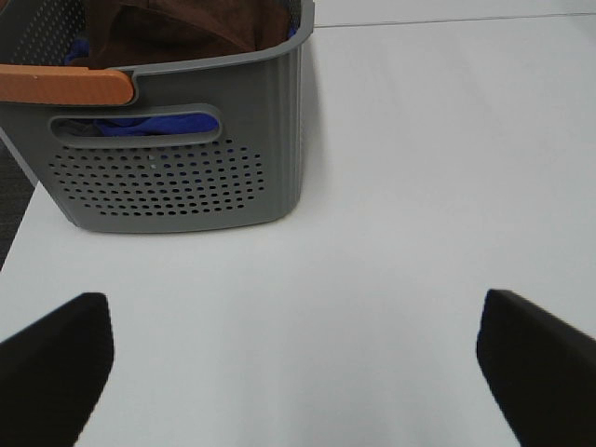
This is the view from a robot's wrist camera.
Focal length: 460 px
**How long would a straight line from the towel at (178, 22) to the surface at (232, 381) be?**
13.2 inches

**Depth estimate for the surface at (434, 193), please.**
18.5 inches

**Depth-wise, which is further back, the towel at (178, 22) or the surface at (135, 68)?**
the towel at (178, 22)

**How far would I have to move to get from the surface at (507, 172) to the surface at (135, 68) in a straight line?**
15.0 inches

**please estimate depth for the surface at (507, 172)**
19.1 inches

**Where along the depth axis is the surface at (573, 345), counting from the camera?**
3.5 inches

